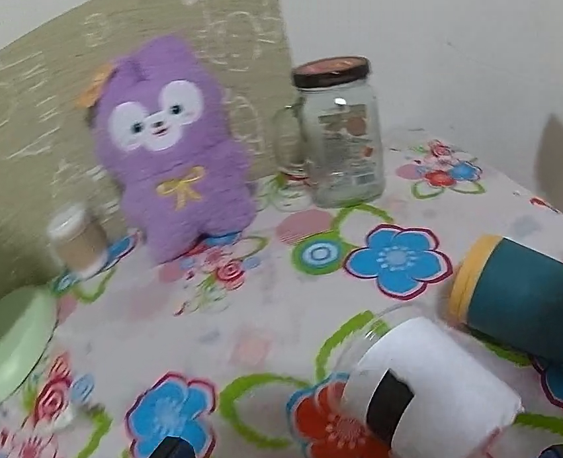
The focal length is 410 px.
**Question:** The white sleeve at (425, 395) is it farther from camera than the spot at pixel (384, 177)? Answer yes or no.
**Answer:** no

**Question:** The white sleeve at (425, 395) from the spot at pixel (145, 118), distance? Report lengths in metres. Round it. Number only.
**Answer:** 0.34

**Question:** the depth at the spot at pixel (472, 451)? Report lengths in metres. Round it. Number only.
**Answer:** 0.14

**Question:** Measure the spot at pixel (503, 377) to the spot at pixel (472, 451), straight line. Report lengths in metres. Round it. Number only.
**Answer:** 0.10

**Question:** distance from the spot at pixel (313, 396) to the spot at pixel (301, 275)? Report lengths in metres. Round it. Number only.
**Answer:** 0.12

